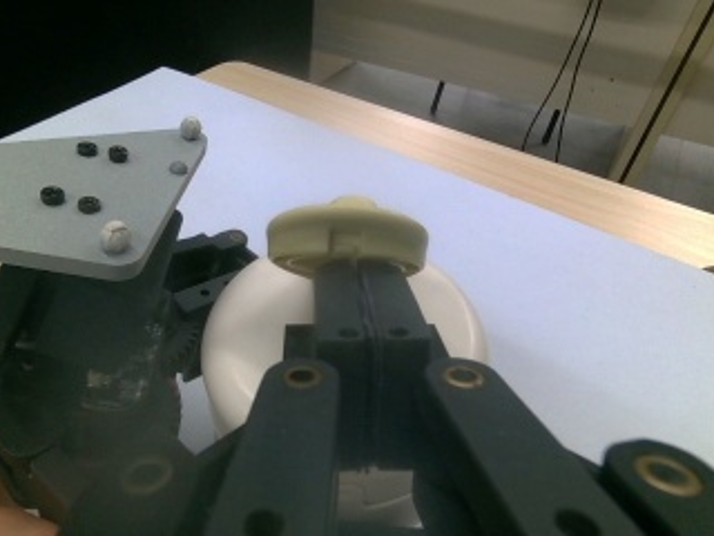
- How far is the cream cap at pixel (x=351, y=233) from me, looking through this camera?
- The cream cap at pixel (x=351, y=233) is at a depth of 9.7 centimeters.
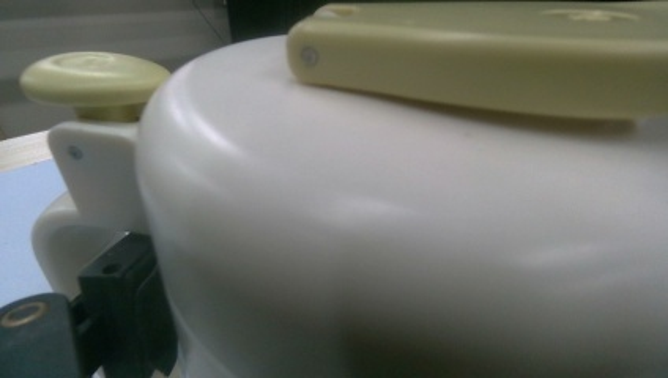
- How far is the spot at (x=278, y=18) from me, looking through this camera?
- The spot at (x=278, y=18) is at a depth of 111.1 centimeters.
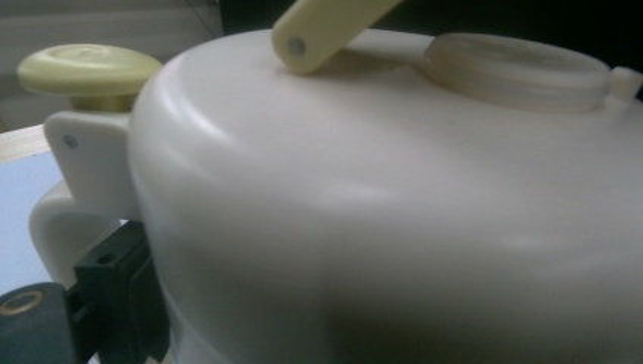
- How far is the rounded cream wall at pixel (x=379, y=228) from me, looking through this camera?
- The rounded cream wall at pixel (x=379, y=228) is at a depth of 4.3 centimeters.
